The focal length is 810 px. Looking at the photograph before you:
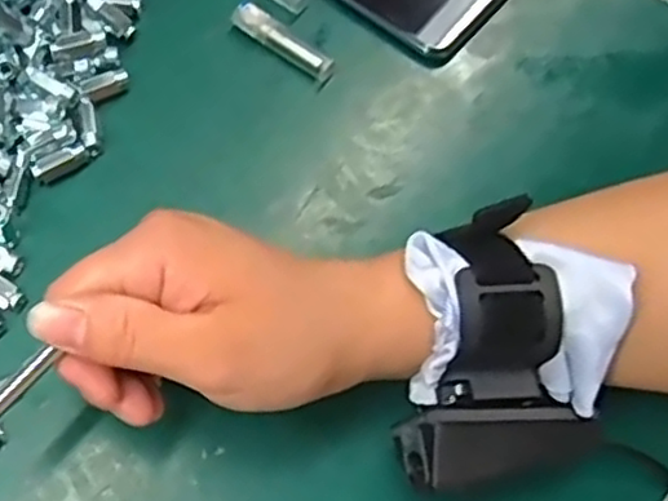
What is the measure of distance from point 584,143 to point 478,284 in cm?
14.8

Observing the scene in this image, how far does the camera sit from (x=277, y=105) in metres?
0.41

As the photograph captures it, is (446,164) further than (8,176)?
Yes

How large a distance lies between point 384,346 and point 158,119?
0.18 meters

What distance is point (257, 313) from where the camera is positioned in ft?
0.88

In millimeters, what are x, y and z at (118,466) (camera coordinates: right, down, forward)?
(-89, 90, 322)

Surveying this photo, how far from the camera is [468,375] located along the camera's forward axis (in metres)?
0.31

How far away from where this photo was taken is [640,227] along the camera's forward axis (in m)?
0.34

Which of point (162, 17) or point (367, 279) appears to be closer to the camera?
point (367, 279)

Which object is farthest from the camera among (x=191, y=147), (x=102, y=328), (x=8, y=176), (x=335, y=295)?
(x=191, y=147)

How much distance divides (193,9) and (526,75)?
0.557 feet

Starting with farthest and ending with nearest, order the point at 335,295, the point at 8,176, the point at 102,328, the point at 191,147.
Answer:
the point at 191,147 → the point at 8,176 → the point at 335,295 → the point at 102,328

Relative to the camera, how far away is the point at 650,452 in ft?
1.15

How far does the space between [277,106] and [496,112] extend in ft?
0.34

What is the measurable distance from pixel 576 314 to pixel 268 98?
0.18 metres

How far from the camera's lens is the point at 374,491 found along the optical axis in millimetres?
327

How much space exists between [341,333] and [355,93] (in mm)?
167

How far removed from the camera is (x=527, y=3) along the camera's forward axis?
44.0 centimetres

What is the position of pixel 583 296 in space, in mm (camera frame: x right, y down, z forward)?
(82, 16, 303)

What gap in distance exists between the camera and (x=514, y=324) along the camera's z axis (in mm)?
298

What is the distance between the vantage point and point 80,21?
15.34 inches

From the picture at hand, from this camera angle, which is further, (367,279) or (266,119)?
(266,119)

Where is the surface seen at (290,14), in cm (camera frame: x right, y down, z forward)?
(-2.4, -12.1, 42.3)
